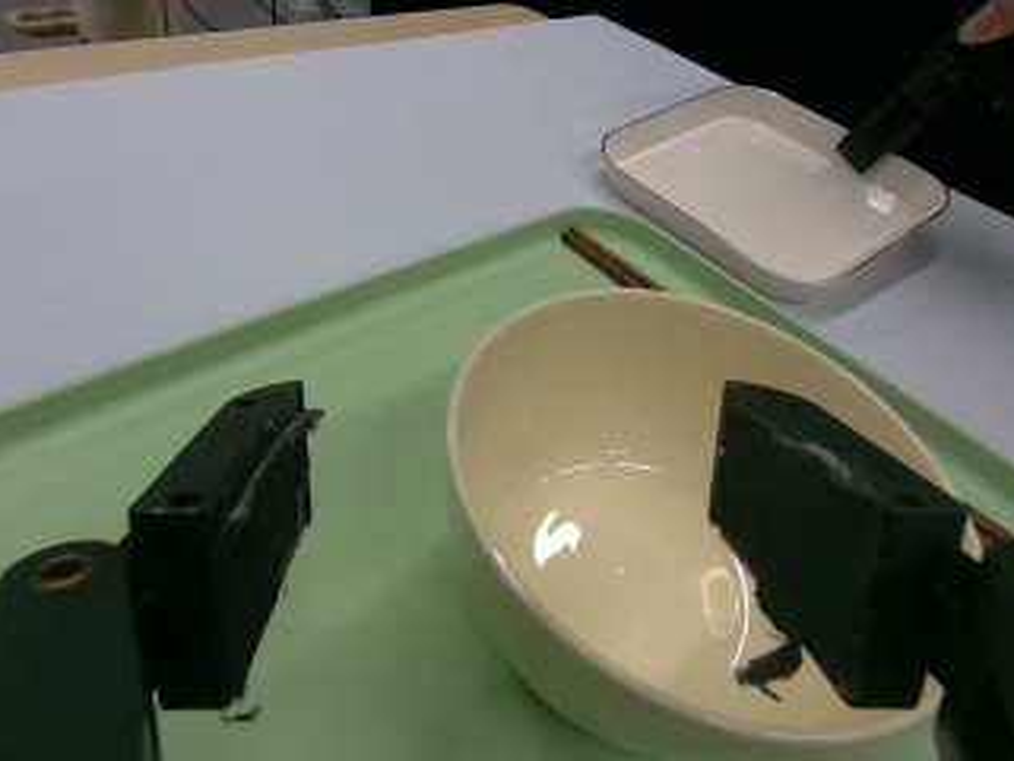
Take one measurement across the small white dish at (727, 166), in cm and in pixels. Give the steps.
Actual size ≈ 15.5 cm
Edges: (637, 123), (882, 251)
Size in the image = √((882 - 637)² + (251 - 123)²) = 276 px
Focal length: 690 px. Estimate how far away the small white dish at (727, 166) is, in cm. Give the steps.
Distance = focal length × actual size / size in the image = 690 × 15.5 / 276 = 38.8 cm
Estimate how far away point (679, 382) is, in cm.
20.7
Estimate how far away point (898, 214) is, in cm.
41.5
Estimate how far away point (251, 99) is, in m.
0.380
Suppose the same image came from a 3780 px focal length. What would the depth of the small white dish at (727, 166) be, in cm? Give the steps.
Distance = focal length × actual size / size in the image = 3780 × 15.5 / 276 = 212.3 cm
